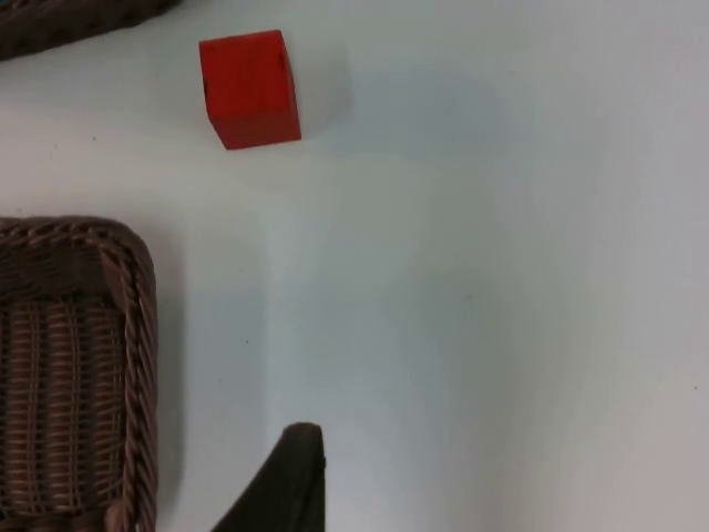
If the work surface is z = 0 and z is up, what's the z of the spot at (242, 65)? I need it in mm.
48

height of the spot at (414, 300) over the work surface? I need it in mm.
0

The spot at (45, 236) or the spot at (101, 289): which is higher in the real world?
spot at (45, 236)

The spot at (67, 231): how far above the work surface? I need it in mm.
64

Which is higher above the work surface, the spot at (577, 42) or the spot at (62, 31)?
spot at (62, 31)

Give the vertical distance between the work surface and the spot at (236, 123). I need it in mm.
38

